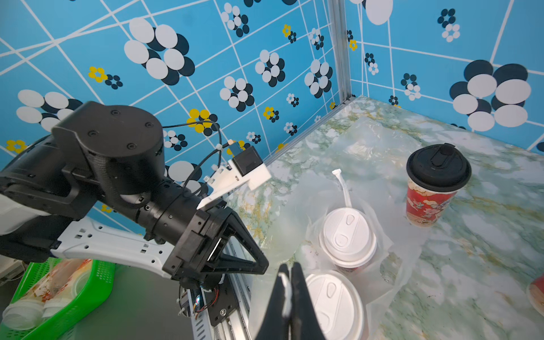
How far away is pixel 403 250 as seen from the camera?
41.4 cm

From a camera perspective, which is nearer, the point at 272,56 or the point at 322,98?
the point at 272,56

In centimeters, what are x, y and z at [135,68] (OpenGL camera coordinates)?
(-34.5, 21.5, -44.4)

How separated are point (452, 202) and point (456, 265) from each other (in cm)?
13.7

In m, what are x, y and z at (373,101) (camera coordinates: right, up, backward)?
(0.365, 0.245, -0.766)

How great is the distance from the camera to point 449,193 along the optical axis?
307 mm

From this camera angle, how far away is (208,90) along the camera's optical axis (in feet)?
1.790

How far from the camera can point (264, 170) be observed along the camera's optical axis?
23.0 cm

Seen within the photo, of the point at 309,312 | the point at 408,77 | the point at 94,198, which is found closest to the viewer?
the point at 309,312

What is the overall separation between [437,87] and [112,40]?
2.700ft

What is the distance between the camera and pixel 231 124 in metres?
0.634

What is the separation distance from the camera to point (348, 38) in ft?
2.228

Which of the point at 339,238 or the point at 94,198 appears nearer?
the point at 94,198

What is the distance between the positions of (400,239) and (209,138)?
590 mm

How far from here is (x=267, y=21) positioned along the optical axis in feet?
1.767

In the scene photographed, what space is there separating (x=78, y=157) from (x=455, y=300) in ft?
1.879

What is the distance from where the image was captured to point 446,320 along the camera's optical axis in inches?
12.97
